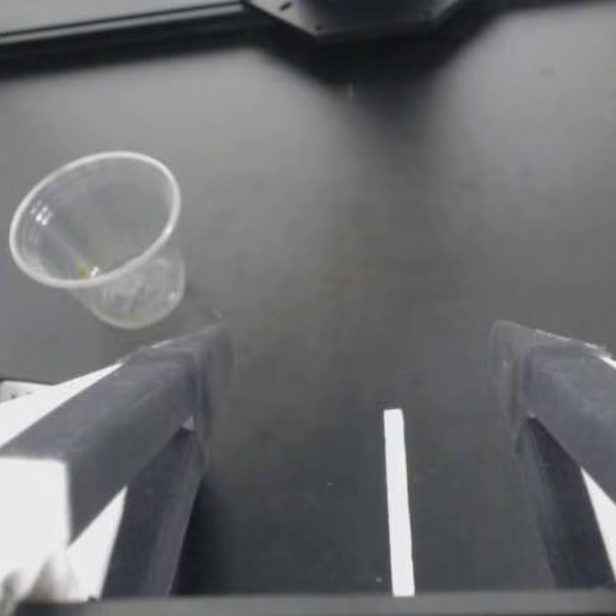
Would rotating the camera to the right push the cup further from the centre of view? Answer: yes
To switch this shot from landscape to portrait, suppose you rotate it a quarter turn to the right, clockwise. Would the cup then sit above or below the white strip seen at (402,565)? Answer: above
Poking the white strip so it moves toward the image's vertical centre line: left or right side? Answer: right
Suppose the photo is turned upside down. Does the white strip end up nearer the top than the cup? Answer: yes
